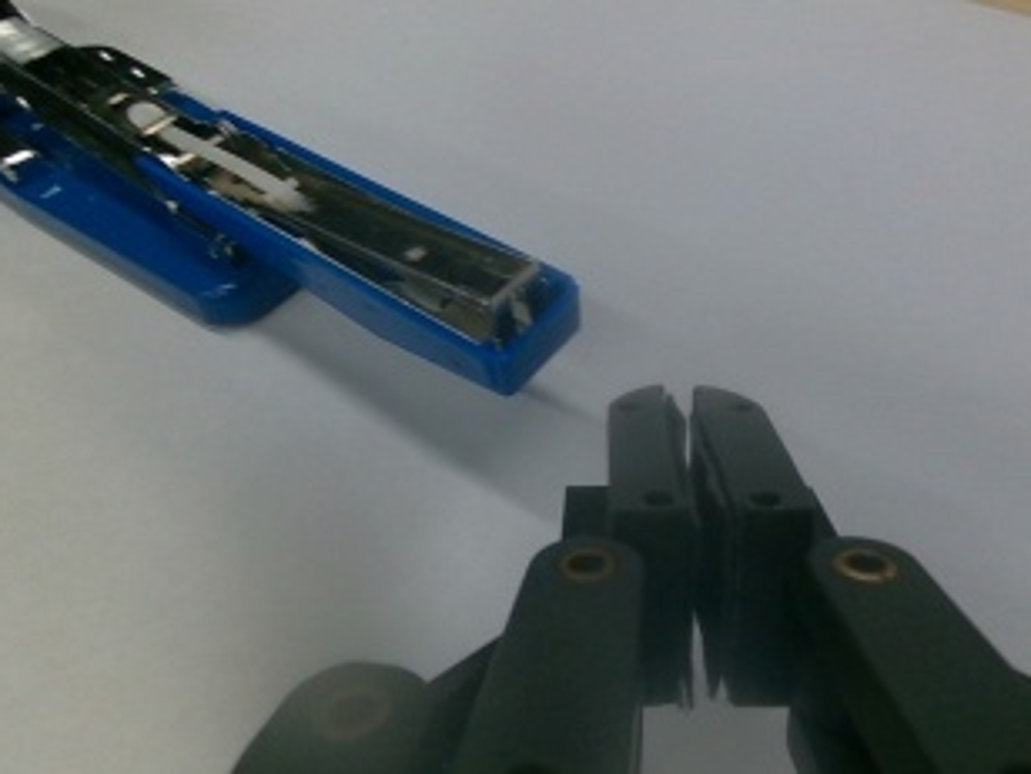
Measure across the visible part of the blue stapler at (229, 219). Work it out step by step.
Physical size: about 4.6 cm
Endpoints: (185, 309), (271, 135)
Apparent size = sqrt((271 - 185)^2 + (309 - 135)^2) = 194 px
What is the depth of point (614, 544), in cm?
7.1
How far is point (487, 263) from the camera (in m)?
0.135
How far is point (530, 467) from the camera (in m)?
0.153
